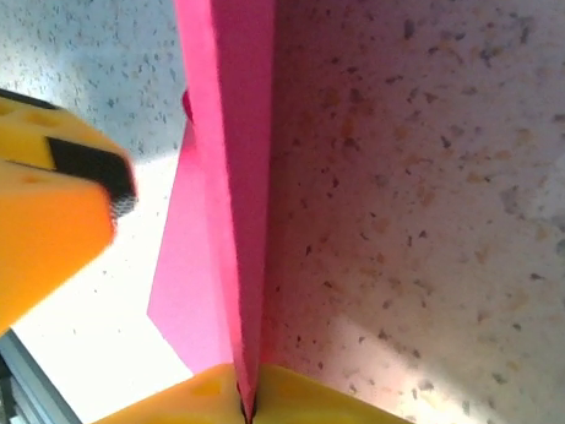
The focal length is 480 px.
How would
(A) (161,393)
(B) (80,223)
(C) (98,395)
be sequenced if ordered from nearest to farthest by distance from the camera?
(A) (161,393) < (B) (80,223) < (C) (98,395)

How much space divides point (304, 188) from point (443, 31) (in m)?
0.044

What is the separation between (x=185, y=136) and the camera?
14.0cm

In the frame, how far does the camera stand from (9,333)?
367 mm

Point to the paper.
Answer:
[235,97]

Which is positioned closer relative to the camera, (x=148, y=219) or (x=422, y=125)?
(x=422, y=125)

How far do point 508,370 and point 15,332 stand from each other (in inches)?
14.19

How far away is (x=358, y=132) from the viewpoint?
0.323 feet

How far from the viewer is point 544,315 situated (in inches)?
3.19

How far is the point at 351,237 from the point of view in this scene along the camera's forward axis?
0.105 metres

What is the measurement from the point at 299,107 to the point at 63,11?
0.128 m

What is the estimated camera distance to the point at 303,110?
0.107 meters

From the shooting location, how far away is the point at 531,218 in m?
0.079

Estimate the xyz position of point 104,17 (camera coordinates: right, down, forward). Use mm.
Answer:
(-61, -67, 159)

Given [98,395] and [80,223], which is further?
[98,395]

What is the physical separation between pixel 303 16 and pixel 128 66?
77 mm

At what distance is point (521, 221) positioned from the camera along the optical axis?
0.264ft

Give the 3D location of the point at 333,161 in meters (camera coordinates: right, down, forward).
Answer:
(0.011, -0.011, 0.105)
